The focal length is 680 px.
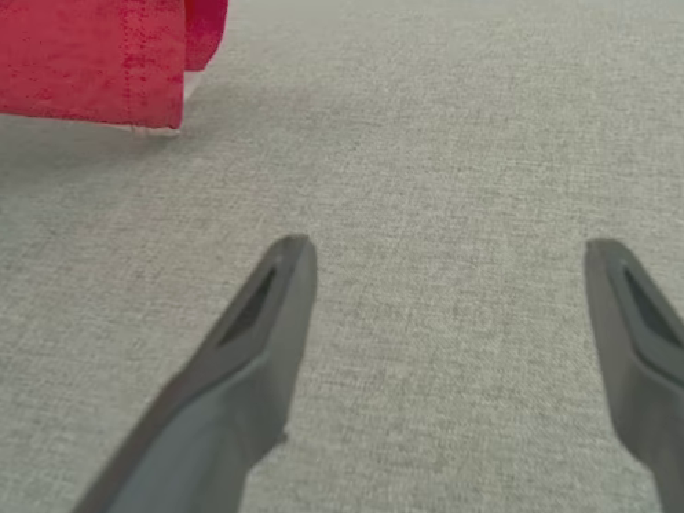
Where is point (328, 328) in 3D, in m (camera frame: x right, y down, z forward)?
(-0.003, 0.019, 0.188)

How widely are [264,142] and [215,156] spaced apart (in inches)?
0.73

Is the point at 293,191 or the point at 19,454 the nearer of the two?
the point at 19,454

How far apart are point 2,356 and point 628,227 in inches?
7.22

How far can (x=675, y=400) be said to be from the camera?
0.246 feet

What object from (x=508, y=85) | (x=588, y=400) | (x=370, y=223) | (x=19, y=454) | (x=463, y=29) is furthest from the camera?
(x=463, y=29)

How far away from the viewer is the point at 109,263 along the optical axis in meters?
0.22

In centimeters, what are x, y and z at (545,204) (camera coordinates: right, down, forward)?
(6.4, -1.6, 20.7)

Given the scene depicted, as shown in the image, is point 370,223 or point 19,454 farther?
point 370,223

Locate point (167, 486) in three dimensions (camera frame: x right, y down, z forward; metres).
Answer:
(-0.017, 0.022, 0.071)

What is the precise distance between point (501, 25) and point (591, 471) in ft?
0.76

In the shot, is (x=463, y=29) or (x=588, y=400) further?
(x=463, y=29)

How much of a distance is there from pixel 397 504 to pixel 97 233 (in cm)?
13.9

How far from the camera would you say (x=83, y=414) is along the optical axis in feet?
0.61

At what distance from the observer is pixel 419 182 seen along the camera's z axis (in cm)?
22.5

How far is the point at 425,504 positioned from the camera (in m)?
0.15

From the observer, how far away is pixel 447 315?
18.4 cm

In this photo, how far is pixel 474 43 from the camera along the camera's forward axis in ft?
0.99

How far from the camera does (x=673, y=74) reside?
25.4 centimetres

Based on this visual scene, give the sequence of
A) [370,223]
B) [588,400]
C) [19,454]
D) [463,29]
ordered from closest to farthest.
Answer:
1. [588,400]
2. [19,454]
3. [370,223]
4. [463,29]

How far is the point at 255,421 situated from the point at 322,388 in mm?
92

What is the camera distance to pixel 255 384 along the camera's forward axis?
0.275 ft

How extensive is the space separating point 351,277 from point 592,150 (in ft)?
0.31
